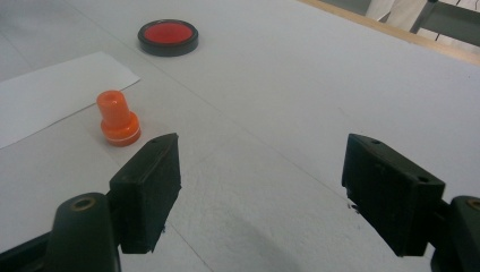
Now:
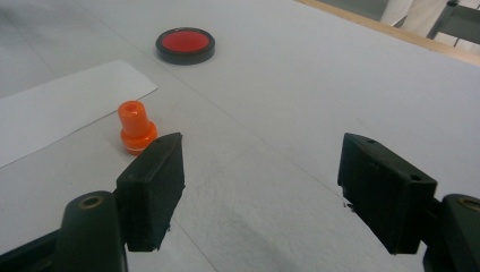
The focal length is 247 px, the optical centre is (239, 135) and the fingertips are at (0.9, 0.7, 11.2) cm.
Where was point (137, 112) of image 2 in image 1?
[117, 102]
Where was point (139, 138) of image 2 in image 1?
[120, 129]
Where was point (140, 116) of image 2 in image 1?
[121, 105]
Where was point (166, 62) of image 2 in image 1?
[149, 54]
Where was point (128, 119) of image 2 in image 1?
[108, 109]
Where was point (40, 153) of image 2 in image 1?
[16, 145]
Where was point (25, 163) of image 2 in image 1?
[0, 156]
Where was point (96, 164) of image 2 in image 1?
[76, 156]
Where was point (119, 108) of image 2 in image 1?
[98, 97]
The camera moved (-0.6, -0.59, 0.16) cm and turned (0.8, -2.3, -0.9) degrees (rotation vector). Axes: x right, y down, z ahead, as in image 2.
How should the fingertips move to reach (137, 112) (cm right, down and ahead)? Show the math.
Same point in image 1: (117, 102)
Lens distortion: small
Corrected for the turn = (117, 102) rotated by (-0.8, 2.3, 0.9) degrees = (130, 104)
Shift in y = 104 - 112 = -8 px, too small to triangulate
Depth by eye ≈ 16.6 cm
Right of the camera = (x - centre x) × depth / focal length = (137 - 239) × 16.6 / 247 = -6.9 cm
Down from the camera = (y - centre y) × depth / focal length = (112 - 135) × 16.6 / 247 = -1.5 cm
Offset = (right, down, depth) - fingertips = (-6.9, -1.5, 16.6) - (0.9, 0.7, 11.2) = (-7.8, -2.2, 5.4) cm
If I closed now, would that point be between the fingertips? no
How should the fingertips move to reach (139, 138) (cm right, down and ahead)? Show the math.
Same point in image 1: (120, 129)
Lens distortion: small
Corrected for the turn = (120, 129) rotated by (-0.8, 2.3, 0.9) degrees = (132, 131)
Shift in x = 132 - 139 = -7 px, too small to triangulate
Depth by eye ≈ 17.9 cm
Right of the camera = (x - centre x) × depth / focal length = (139 - 239) × 17.9 / 247 = -7.2 cm
Down from the camera = (y - centre y) × depth / focal length = (138 - 135) × 17.9 / 247 = 0.2 cm
Offset = (right, down, depth) - fingertips = (-7.2, 0.2, 17.9) - (0.9, 0.7, 11.2) = (-8.1, -0.5, 6.7) cm
If I closed now, would that point be between the fingertips? no
